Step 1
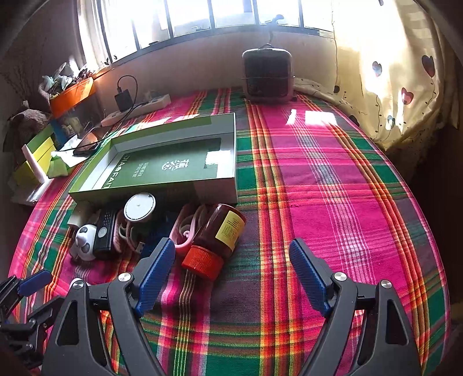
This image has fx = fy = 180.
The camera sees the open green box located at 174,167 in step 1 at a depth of 234 millimetres.
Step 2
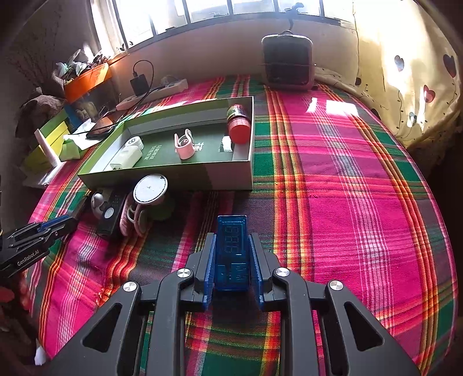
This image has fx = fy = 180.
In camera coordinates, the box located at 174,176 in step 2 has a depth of 163 millimetres.
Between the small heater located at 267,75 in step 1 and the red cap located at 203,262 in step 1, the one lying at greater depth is the small heater.
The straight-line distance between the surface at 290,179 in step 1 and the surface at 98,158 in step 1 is 310 millimetres.
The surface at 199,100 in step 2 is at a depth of 361 millimetres.
